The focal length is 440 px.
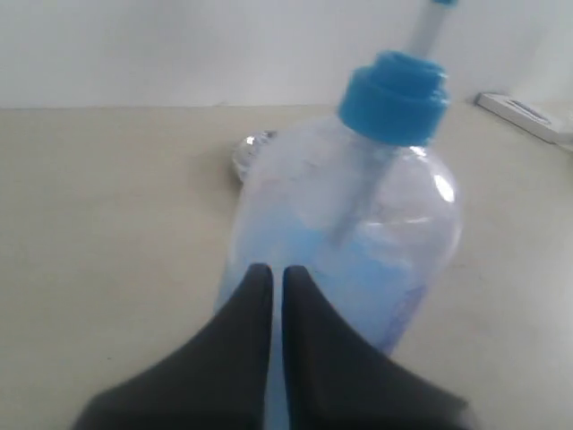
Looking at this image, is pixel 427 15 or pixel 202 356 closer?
pixel 202 356

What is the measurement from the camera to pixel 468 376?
1.087 ft

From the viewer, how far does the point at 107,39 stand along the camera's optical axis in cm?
53.1

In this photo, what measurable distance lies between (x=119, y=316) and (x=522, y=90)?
1.08 metres

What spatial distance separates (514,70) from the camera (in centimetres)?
100.3

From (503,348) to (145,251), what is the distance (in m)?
0.31

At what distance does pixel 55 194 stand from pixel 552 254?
0.54m

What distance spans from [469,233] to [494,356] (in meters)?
0.19

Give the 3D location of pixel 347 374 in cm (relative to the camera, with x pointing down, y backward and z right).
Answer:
(2.6, -6.4, 0.9)

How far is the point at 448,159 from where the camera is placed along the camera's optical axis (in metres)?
0.70

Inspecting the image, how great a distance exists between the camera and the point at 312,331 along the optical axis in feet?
0.26

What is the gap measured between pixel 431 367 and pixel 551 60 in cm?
99.2

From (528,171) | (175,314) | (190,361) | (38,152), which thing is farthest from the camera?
(528,171)

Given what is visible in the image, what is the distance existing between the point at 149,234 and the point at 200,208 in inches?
2.63

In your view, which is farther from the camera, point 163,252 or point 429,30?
point 429,30

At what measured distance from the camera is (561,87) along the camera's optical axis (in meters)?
1.15

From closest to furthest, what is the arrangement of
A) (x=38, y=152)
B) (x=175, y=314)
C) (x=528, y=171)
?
1. (x=175, y=314)
2. (x=38, y=152)
3. (x=528, y=171)

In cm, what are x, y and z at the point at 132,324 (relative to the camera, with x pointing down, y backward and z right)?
(9.1, -31.4, -10.7)

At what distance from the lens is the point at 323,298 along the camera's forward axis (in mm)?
95

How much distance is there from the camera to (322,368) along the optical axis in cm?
6.6

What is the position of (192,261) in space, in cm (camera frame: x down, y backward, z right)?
(5.7, -38.3, -8.0)

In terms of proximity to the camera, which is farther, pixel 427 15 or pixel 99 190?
pixel 427 15

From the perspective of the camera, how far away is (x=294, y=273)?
0.11 metres
